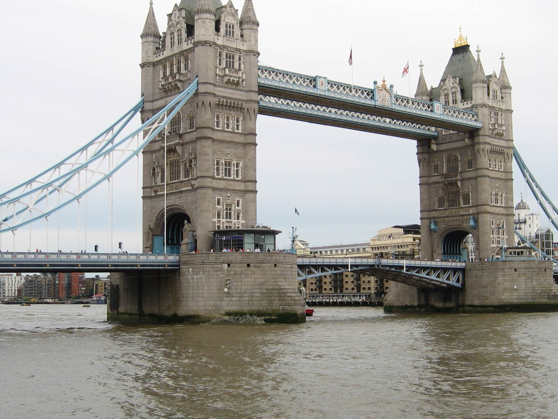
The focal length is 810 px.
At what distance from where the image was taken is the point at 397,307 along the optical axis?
261ft

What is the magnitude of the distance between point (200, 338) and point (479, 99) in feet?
154

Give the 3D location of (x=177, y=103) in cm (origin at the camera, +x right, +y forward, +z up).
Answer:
(-714, 5730, 747)

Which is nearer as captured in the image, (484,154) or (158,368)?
(158,368)

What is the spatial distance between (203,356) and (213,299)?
62.1 feet

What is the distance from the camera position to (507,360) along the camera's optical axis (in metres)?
31.9

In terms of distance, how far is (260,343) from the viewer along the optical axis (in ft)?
127

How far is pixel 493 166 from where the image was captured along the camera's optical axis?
7917 centimetres

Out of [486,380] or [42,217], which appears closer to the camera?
[486,380]

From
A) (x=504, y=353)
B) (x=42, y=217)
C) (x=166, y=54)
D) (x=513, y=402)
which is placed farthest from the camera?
(x=166, y=54)

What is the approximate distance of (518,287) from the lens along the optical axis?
70.9 metres

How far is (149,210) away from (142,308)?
7930 mm

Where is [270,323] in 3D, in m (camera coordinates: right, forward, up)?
(-0.51, 52.14, -7.29)

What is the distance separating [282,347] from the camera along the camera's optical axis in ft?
121

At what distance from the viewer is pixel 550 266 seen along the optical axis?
7257 centimetres

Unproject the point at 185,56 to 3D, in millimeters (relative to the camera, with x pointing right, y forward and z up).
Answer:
(-6803, 58773, 11110)

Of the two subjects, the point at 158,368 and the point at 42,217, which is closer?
the point at 158,368

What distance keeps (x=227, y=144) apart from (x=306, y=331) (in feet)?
54.8

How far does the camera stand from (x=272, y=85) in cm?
6130

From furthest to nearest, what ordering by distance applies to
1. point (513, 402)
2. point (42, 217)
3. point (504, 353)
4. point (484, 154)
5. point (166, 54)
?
point (484, 154) > point (166, 54) > point (42, 217) > point (504, 353) > point (513, 402)

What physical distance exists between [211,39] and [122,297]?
2016 centimetres

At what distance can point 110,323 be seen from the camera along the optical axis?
62.1 metres

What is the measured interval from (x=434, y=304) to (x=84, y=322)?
106ft
